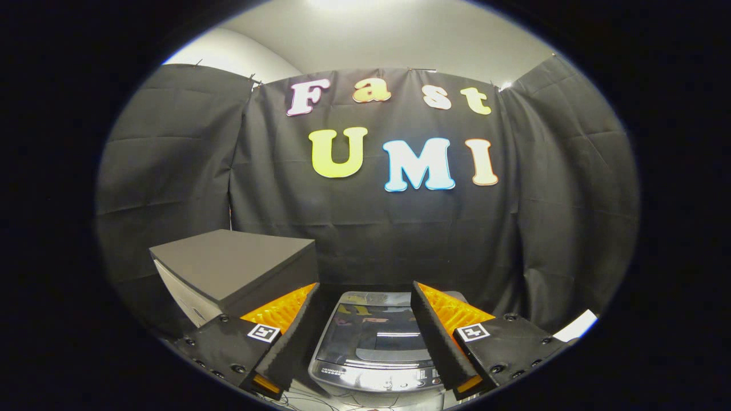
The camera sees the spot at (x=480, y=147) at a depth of thirty-three inches.
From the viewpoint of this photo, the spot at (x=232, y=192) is thirty-two inches away.
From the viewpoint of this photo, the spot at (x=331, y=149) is thirty-seven inches away.
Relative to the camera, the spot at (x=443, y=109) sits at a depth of thirty-four inches.
